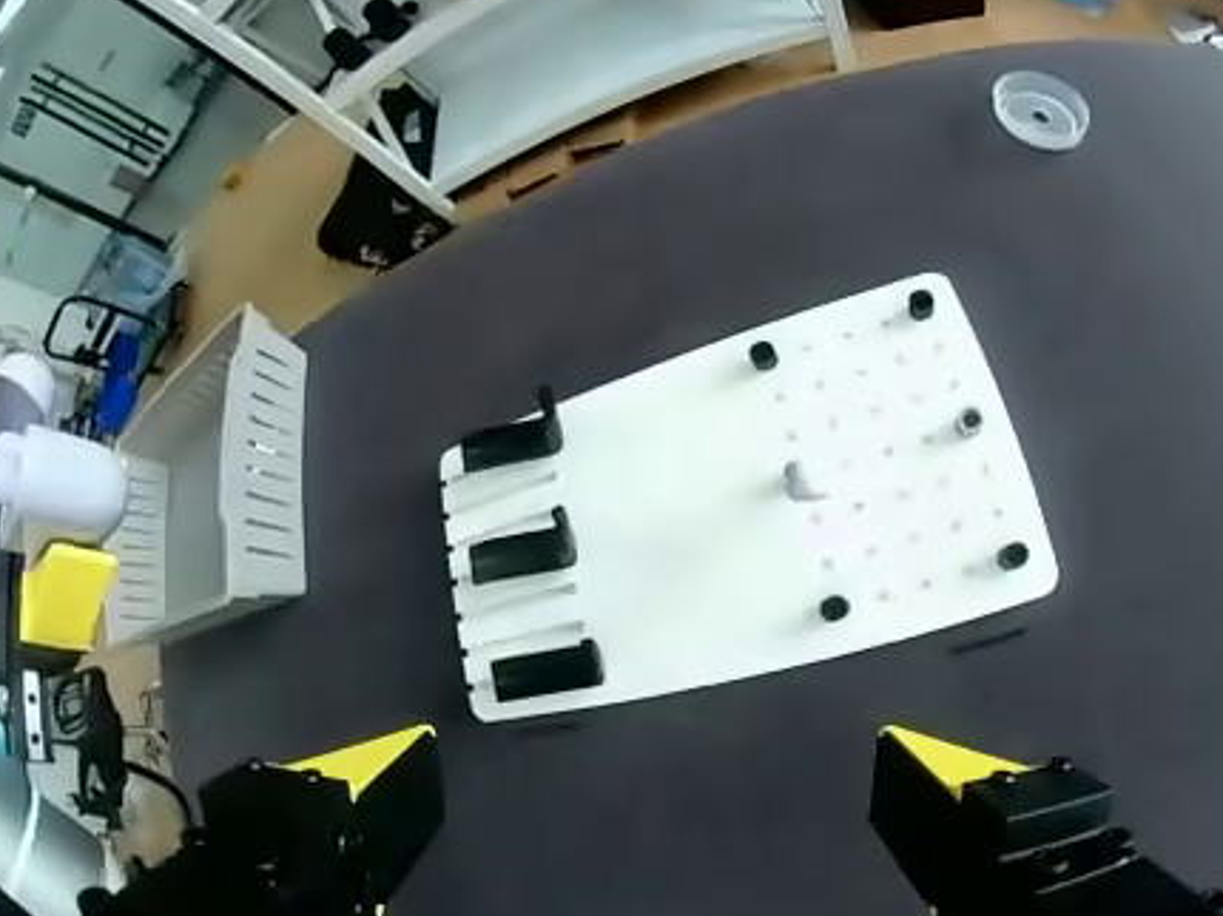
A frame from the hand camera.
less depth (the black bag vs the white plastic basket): the white plastic basket
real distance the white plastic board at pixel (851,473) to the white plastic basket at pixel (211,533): 57.2 centimetres
